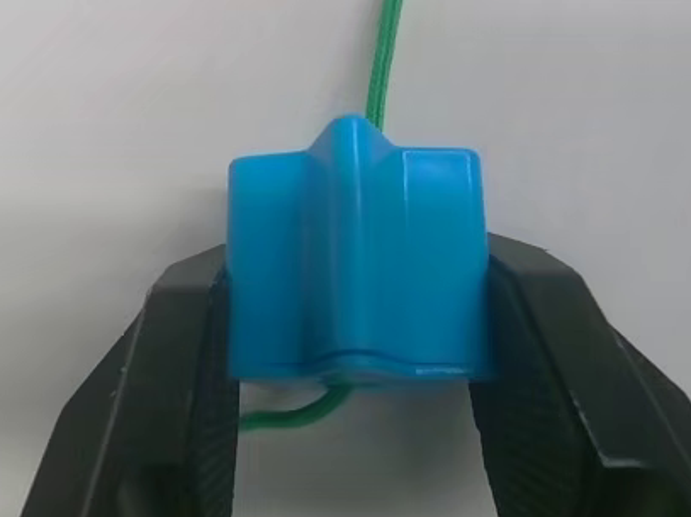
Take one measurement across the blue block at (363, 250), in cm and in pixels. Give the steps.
Real size ≈ 3.2 cm
Edges: (228, 250), (488, 250)
Size in pixels = 488 − 228 = 260 px
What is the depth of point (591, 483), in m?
0.059
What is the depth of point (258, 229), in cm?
8.3
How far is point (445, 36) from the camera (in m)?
0.117
